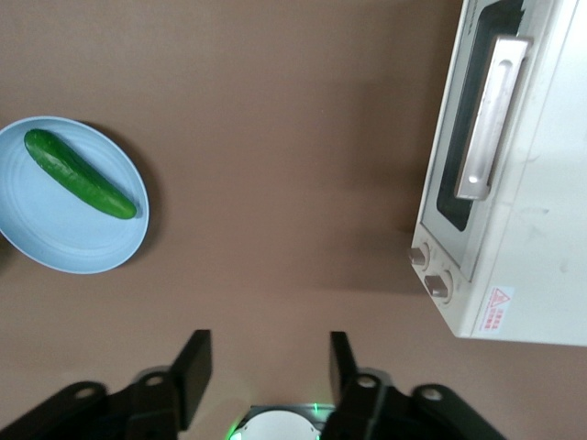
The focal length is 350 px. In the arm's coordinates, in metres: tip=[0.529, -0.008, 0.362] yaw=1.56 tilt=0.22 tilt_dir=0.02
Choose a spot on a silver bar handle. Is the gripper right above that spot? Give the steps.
Silver bar handle: at (510, 48)
Spot straight below the gripper: (288, 170)
Gap right in the picture ≈ 0.182 m
Gap up in the picture ≈ 0.133 m
Picture right, in the arm's axes = (cos(yaw), sin(yaw)) = (cos(1.56), sin(1.56)) = (0.011, 1.000)
Picture up, in the arm's axes = (-sin(yaw), cos(yaw)) = (-1.000, 0.011)
Move = gap right · picture right + gap up · picture up = 0.182 · (0.011, 1.000) + 0.133 · (-1.000, 0.011) = (-0.131, 0.183) m
New position = tip + move = (0.529, -0.008) + (-0.131, 0.183) = (0.398, 0.175) m
Length of the move = √((-0.131)² + 0.183²) = 0.225 m
Lined up (within 0.02 m)? 0.225 ≥ 0.02, so no
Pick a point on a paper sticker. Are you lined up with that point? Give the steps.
Paper sticker: at (500, 295)
Spot straight below the gripper: (288, 170)
Gap right in the picture ≈ 0.201 m
Gap up in the picture ≈ -0.082 m
Picture right, in the arm's axes = (cos(yaw), sin(yaw)) = (cos(1.56), sin(1.56)) = (0.011, 1.000)
Picture up, in the arm's axes = (-sin(yaw), cos(yaw)) = (-1.000, 0.011)
Move = gap right · picture right + gap up · picture up = 0.201 · (0.011, 1.000) + (-0.082) · (-1.000, 0.011) = (0.084, 0.200) m
New position = tip + move = (0.529, -0.008) + (0.084, 0.200) = (0.613, 0.192) m
Length of the move = √(0.084² + 0.200²) = 0.217 m
Lined up (within 0.02 m)? 0.217 ≥ 0.02, so no
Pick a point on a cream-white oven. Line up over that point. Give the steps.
Cream-white oven: at (498, 254)
Spot straight below the gripper: (288, 170)
Gap right in the picture ≈ 0.191 m
Gap up in the picture ≈ -0.038 m
Picture right, in the arm's axes = (cos(yaw), sin(yaw)) = (cos(1.56), sin(1.56)) = (0.011, 1.000)
Picture up, in the arm's axes = (-sin(yaw), cos(yaw)) = (-1.000, 0.011)
Move = gap right · picture right + gap up · picture up = 0.191 · (0.011, 1.000) + (-0.038) · (-1.000, 0.011) = (0.040, 0.191) m
New position = tip + move = (0.529, -0.008) + (0.040, 0.191) = (0.569, 0.183) m
Length of the move = √(0.040² + 0.191²) = 0.195 m
Already lined up (within 0.02 m)? 0.195 ≥ 0.02, so no
